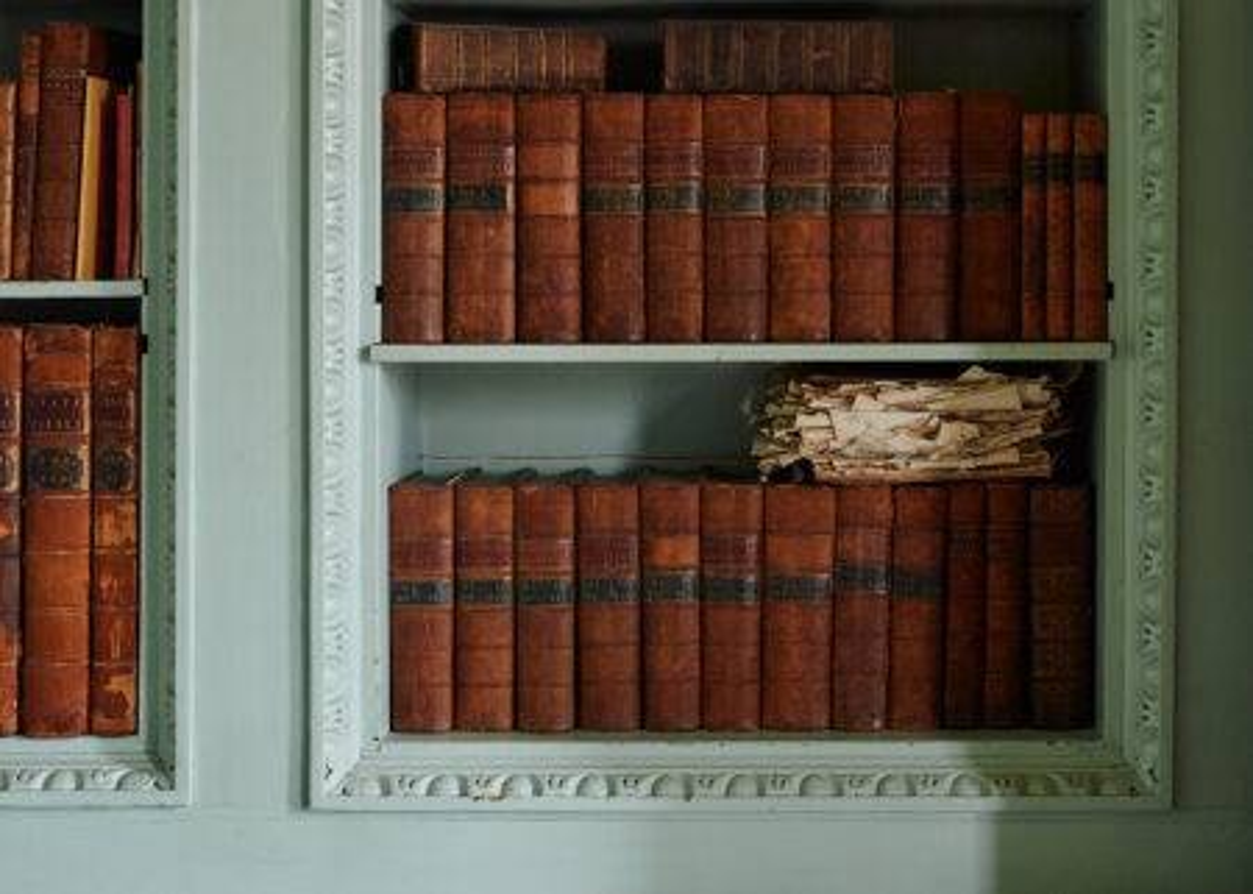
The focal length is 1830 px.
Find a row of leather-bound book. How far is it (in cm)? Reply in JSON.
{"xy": [736, 608], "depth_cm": 161.5}
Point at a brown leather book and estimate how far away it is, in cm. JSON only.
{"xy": [57, 530], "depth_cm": 158.0}
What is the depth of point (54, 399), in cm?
157.9
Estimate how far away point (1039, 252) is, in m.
1.597
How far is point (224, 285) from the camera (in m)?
1.554
